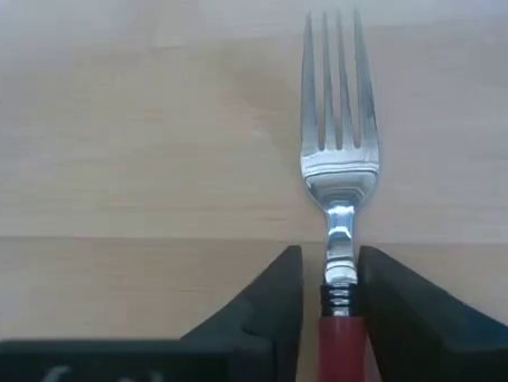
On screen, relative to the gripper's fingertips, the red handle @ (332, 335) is lower.
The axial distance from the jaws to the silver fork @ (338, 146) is 2.0 centimetres.
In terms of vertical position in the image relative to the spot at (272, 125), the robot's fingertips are further down.
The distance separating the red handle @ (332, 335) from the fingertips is 2.4 centimetres.
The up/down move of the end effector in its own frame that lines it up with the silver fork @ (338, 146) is 3.1 centimetres up.
